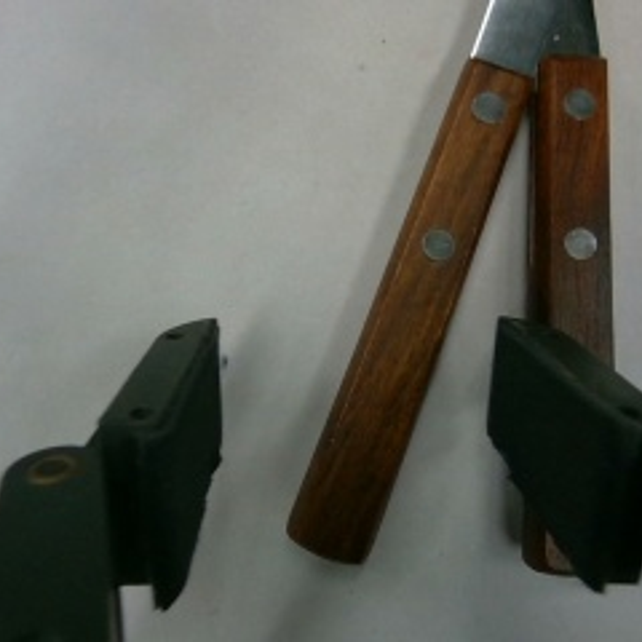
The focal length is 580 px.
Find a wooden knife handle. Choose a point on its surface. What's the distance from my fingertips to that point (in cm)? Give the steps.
Where the fingertips would meet: pixel (359, 360), depth ≈ 11.4 cm
Wooden knife handle: pixel (413, 308), depth ≈ 10.9 cm
Forward = object depth - fingertip depth = 10.9 - 11.4 = -0.5 cm
Right of the fingertips ≈ 1.0 cm
Down from the fingertips ≈ -1.0 cm
Total distance = √(forward² + right² + down²) = √((-0.5)² + 1.0² + (-1.0)²) = 1.5 cm
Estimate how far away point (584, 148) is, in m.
0.110
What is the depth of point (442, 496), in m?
0.115
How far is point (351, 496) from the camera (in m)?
0.108
